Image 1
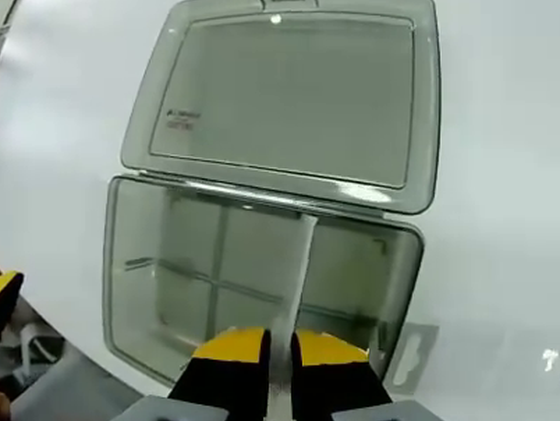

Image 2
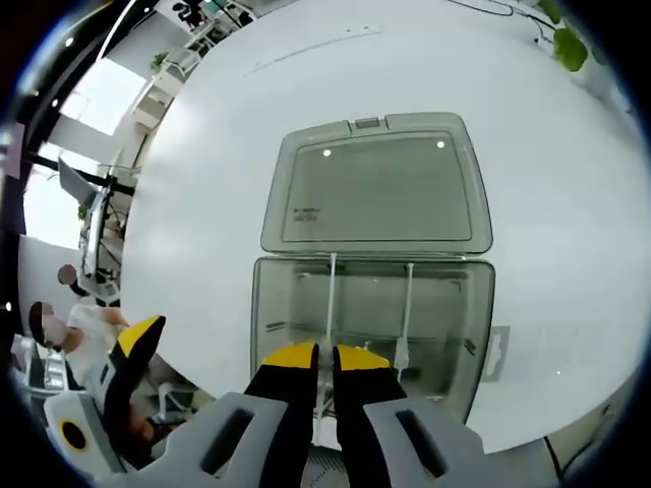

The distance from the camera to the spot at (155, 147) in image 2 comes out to 46 centimeters.
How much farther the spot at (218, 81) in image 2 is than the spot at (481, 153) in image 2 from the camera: 23 centimeters.
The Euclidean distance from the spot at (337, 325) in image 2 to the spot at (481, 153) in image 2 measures 20 centimeters.
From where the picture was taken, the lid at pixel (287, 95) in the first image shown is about 14 centimeters away.
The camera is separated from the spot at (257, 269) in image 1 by 17 centimeters.
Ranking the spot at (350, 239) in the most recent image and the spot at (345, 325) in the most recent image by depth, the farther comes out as the spot at (345, 325) in the most recent image.
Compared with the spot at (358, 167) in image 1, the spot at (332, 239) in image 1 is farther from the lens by 3 centimeters.
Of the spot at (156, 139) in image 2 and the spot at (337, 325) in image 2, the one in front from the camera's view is the spot at (337, 325) in image 2.
